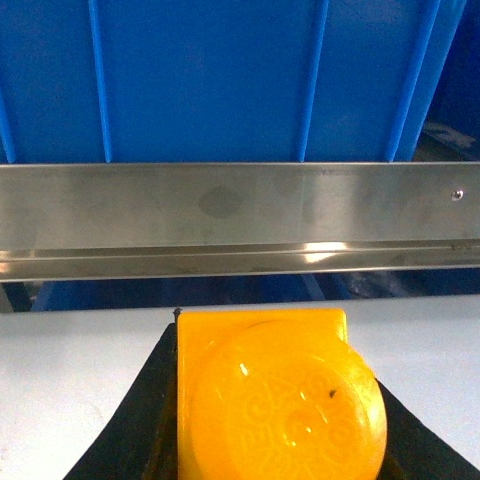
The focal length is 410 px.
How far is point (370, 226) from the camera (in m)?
0.32
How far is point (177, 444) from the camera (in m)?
0.07
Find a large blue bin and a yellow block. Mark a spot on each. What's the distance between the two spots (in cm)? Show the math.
Large blue bin: pixel (199, 79), depth ≈ 25.7 cm
Yellow block: pixel (279, 400), depth ≈ 6.1 cm
Difference across the image ≈ 13.3 cm
Depth difference = 25.7 - 6.1 = 19.6 cm
Total distance = √(difference across the image² + depth difference²) = √(13.3² + 19.6²) = 23.7 cm
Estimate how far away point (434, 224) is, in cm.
32.5
